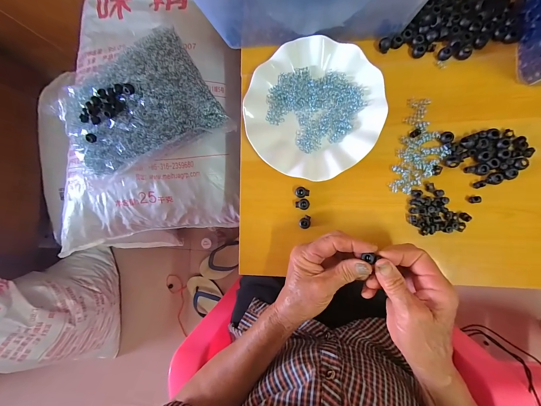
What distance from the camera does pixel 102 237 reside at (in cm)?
53.4

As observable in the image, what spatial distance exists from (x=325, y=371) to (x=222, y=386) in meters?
0.128

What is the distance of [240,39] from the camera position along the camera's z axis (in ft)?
1.138

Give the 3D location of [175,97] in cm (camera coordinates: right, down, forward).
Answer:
(-16.0, -17.8, 40.5)

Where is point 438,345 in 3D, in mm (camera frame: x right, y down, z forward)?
(158, 134, 226)

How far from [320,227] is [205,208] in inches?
9.92

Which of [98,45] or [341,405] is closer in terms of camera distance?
[341,405]

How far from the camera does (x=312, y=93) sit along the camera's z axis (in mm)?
334

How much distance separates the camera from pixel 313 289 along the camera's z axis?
0.267 meters

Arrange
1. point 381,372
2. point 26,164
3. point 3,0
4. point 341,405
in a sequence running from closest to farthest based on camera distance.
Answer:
point 341,405 → point 381,372 → point 3,0 → point 26,164

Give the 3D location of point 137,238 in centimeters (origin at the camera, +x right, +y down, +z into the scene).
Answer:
(-46.0, 12.2, 83.5)

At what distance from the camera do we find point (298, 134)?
34.2cm

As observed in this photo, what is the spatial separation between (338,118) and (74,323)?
2.832 feet

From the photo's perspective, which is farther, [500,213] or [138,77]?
[138,77]

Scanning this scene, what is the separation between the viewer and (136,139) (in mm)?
412

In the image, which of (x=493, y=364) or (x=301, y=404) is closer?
(x=301, y=404)

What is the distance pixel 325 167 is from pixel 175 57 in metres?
0.328

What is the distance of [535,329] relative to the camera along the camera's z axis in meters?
0.714

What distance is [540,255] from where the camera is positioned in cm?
30.1

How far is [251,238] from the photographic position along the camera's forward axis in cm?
35.2

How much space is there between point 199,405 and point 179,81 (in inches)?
18.69

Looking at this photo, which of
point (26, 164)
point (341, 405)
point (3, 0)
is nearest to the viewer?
point (341, 405)

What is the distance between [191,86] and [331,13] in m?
0.241
